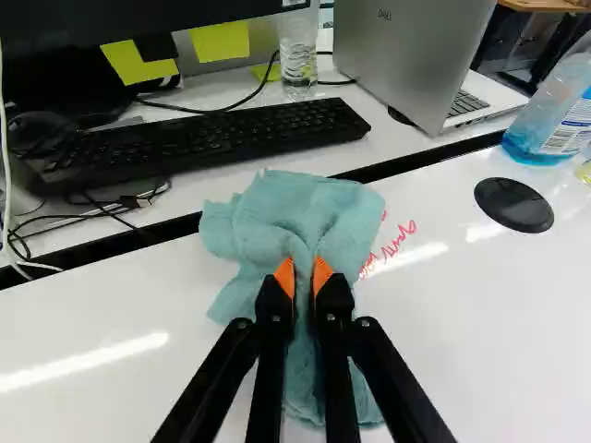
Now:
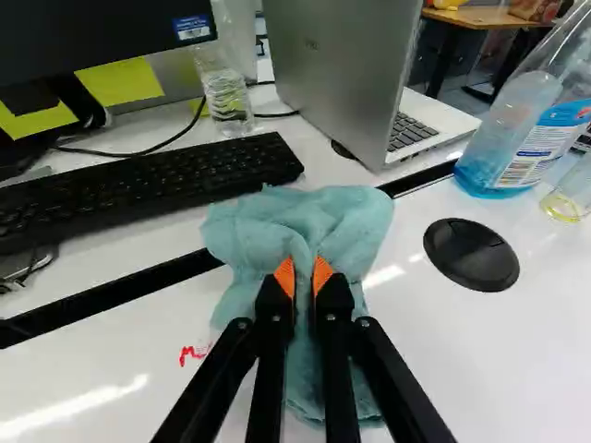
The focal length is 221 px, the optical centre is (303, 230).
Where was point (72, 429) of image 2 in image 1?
[213, 299]
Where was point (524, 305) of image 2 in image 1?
[556, 244]
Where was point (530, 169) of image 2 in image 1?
[571, 138]
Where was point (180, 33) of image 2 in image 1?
[284, 0]
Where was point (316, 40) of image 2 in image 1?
[390, 12]
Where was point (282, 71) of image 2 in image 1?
[344, 42]
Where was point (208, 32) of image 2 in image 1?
[304, 0]
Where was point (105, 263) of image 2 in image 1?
[212, 193]
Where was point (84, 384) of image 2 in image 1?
[216, 271]
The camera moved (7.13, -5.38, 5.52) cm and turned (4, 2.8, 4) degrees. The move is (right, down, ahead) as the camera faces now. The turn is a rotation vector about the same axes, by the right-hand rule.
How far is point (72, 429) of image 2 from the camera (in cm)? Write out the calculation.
Match in image 1: (213, 299)
Lens distortion: too large to triangulate
Estimated depth: about 14.3 cm
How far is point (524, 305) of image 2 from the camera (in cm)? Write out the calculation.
Match in image 1: (556, 244)
Lens distortion: too large to triangulate
Estimated depth: about 19.3 cm
